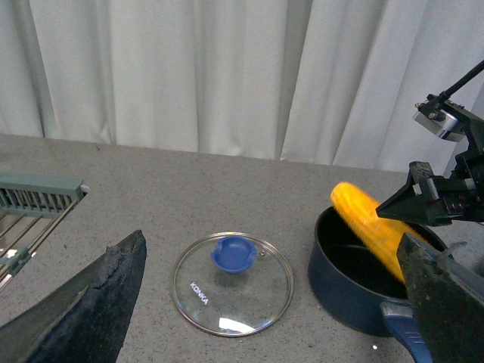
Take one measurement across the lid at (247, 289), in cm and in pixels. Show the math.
True size ≈ 16.7 cm
Opposite edges: (175, 265), (288, 303)
Size in pixels = sqrt((288 - 175)^2 + (303 - 265)^2) = 119 px
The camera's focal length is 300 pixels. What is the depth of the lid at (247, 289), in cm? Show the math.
Depth = focal length * true size / size in pixels = 300 * 16.7 / 119 = 42.1 cm
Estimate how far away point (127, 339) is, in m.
0.344
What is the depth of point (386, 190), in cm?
65.2
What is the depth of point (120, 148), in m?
0.727
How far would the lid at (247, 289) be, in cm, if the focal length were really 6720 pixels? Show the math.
Depth = focal length * true size / size in pixels = 6720 * 16.7 / 119 = 943.1 cm
